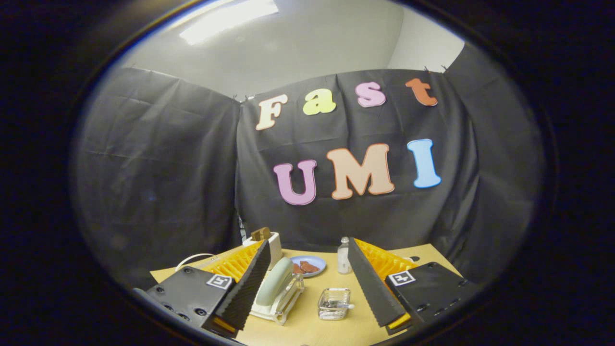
viewer distance to the surface at (232, 228): 97 centimeters
the surface at (239, 213) distance from lens: 106 centimeters
3D dist the surface at (262, 163) to the surface at (305, 90): 73 centimeters
the surface at (305, 90) range from camera: 104 centimeters
the surface at (207, 129) depth value: 85 centimeters
the surface at (232, 228)–the surface at (333, 280) distance: 82 centimeters
farther-by the surface at (262, 163) vs the surface at (333, 280): 58 centimeters
3D distance between the surface at (354, 166) and the surface at (207, 129): 100 centimeters
